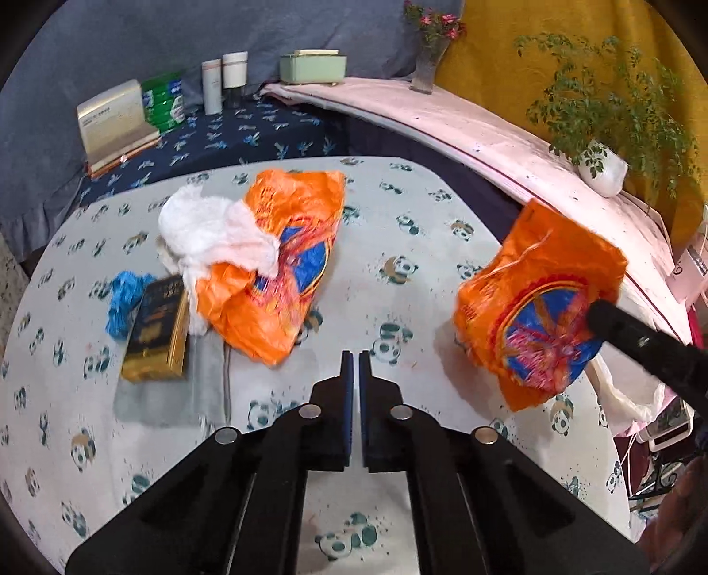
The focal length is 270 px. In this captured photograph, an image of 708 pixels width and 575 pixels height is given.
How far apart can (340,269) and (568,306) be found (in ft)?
0.586

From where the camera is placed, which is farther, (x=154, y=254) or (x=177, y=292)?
(x=154, y=254)

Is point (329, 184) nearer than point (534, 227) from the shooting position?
No

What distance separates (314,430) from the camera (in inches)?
2.81

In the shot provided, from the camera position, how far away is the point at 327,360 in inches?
7.07

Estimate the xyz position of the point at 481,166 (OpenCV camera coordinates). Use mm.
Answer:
(218, -208, 401)

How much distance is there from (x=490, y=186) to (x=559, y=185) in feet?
0.520

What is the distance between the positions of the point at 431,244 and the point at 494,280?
0.136 metres

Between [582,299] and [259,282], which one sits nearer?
[582,299]

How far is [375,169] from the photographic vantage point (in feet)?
1.226

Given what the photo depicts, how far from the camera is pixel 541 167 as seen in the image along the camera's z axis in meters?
0.468

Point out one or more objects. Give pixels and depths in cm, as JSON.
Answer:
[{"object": "gold box", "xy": [157, 330], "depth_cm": 15.2}, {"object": "green tissue box", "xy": [312, 66], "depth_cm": 61.7}, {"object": "crumpled white tissue", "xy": [207, 230], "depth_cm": 18.6}, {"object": "grey cloth", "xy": [176, 389], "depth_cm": 14.5}, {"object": "panda-print table", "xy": [421, 247], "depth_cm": 26.7}, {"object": "green can", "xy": [165, 100], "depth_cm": 48.2}]

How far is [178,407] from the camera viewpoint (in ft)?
0.458

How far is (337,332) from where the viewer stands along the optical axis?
0.195 m

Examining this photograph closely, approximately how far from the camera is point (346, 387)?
0.303 ft

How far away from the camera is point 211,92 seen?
0.602m

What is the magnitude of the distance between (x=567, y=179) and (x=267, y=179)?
26.72 inches

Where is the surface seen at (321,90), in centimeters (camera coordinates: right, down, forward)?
(-9.2, -53.5, 59.6)
